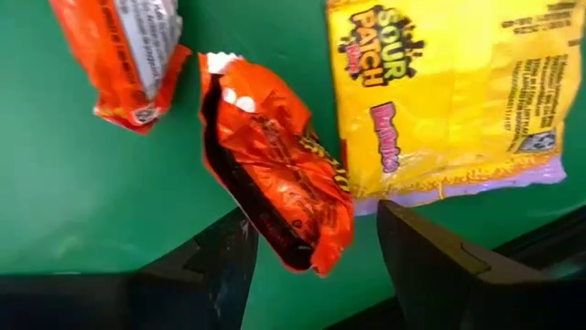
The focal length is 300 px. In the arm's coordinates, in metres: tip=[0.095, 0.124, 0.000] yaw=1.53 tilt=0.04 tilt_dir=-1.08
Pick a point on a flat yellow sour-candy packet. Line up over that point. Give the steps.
Flat yellow sour-candy packet: pixel (450, 92)
Spot straight below the gripper: (320, 213)
Gap right in the picture ~ 0.038 m
Gap up in the picture ~ 0.044 m
Picture right, in the arm's axes = (cos(yaw), sin(yaw)) = (cos(1.53), sin(1.53)) = (0.041, 0.999)
Picture up, in the arm's axes = (-sin(yaw), cos(yaw)) = (-0.999, 0.041)
Move = gap right * picture right + gap up * picture up = 0.038 * (0.041, 0.999) + 0.044 * (-0.999, 0.041) = (-0.042, 0.040) m
Goal = tip + move = (0.095, 0.124) + (-0.042, 0.040) = (0.053, 0.164) m
Length of the move = sqrt((-0.042)**2 + 0.040**2) = 0.058 m
Lined up to begin with (within 0.02 m)? 0.058 >= 0.02, so no
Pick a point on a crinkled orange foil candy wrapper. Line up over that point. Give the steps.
Crinkled orange foil candy wrapper: pixel (278, 187)
Spot straight below the gripper: (320, 213)
Gap right in the picture ~ -0.014 m
Gap up in the picture ~ 0.019 m
Picture right, in the arm's axes = (cos(yaw), sin(yaw)) = (cos(1.53), sin(1.53)) = (0.041, 0.999)
Picture up, in the arm's axes = (-sin(yaw), cos(yaw)) = (-0.999, 0.041)
Move = gap right * picture right + gap up * picture up = -0.014 * (0.041, 0.999) + 0.019 * (-0.999, 0.041) = (-0.020, -0.013) m
Goal = tip + move = (0.095, 0.124) + (-0.020, -0.013) = (0.075, 0.111) m
Length of the move = sqrt((-0.020)**2 + (-0.013)**2) = 0.024 m
Lined up to begin with (within 0.02 m)? 0.024 >= 0.02, so no
